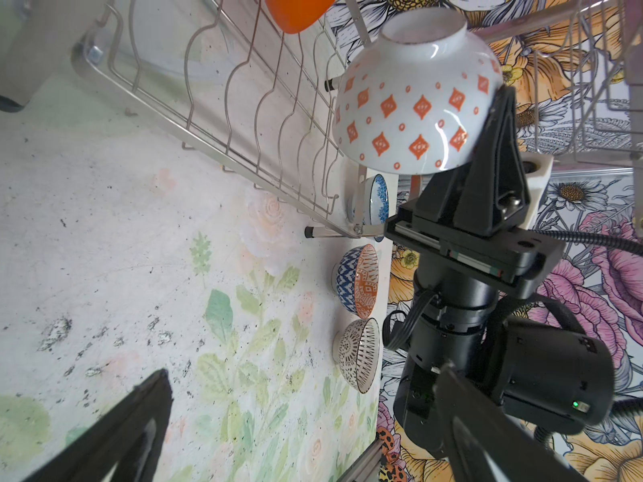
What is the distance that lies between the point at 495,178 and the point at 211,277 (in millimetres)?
231

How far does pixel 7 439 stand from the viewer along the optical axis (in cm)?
13.6

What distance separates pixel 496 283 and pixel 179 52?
0.280 metres

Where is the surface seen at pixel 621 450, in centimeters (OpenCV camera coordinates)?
(60.5, 39.5, 60.4)

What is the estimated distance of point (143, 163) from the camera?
0.622ft

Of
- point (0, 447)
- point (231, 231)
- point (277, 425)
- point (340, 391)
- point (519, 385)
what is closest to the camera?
point (0, 447)

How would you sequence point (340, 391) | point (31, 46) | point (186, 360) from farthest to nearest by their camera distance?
point (340, 391)
point (186, 360)
point (31, 46)

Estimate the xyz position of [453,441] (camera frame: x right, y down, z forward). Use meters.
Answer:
(0.042, 0.060, 0.091)

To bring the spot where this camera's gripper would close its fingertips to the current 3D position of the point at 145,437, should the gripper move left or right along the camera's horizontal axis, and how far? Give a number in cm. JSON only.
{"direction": "left", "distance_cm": 4.6}

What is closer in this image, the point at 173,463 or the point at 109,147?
the point at 109,147

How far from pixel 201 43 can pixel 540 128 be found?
73.1cm

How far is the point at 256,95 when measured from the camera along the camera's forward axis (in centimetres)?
28.8

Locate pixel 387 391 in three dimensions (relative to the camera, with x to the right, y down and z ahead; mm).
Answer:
(185, 404, 807)

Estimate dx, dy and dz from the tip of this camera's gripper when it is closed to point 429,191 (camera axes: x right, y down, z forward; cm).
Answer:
(7.9, -8.0, 9.4)

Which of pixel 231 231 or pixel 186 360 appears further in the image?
pixel 231 231

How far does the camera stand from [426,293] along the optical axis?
21.7 cm

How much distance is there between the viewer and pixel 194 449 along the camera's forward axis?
0.240 metres

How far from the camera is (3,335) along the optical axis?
0.435 feet

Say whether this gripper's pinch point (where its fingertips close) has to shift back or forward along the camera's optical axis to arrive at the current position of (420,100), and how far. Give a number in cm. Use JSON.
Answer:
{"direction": "forward", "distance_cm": 5.8}

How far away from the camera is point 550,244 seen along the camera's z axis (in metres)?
0.173

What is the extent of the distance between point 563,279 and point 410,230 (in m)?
0.721

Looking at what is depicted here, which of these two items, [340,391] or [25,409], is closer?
[25,409]

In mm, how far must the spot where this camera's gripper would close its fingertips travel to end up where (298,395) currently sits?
333

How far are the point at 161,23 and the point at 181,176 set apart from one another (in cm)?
10.7

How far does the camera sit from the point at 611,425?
61.6cm

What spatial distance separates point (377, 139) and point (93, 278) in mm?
199

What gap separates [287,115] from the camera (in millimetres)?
339
